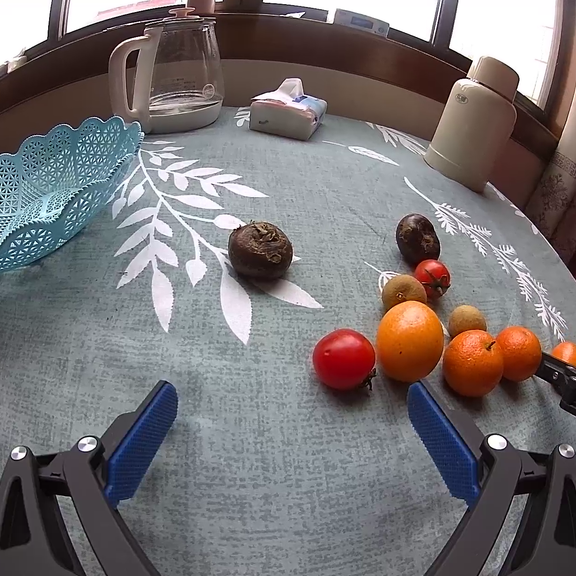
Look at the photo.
Does reaching the dark brown fruit located at [418, 243] with the camera take a longer move than reaching the tomato located at [343, 358]?
Answer: yes
In a y-up frame laid over the photo, is the y component of the offset vector from the dark brown fruit located at [418, 243] toward the orange located at [410, 331] negative or positive?
Answer: negative
If the dark brown fruit located at [418, 243] is ranked as more distant from the camera than the tomato located at [343, 358], is that ranking correct or wrong?
Answer: correct
If objects were handed over in order from the top of the image to the bottom, which of the dark brown fruit located at [418, 243] or the tomato located at [343, 358] would be handed over first?
Answer: the dark brown fruit
Drag the dark brown fruit located at [418, 243] horizontally toward the nearest side edge of the frame. Which of its sides is at the front, right or left?
Answer: right
If this picture were projected onto a screen, which side would the light blue basket located at [78, 165] be on for the audience in front: right or left?
Answer: left
